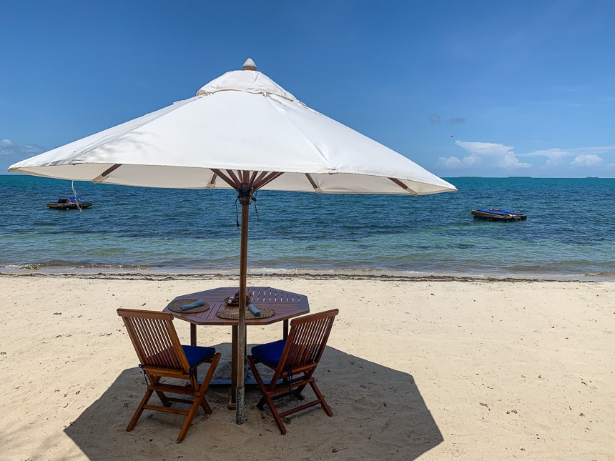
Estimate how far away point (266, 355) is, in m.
3.678
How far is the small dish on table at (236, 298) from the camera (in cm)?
402.0
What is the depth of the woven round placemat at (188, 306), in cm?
389.6
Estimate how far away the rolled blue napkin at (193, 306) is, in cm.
384.4
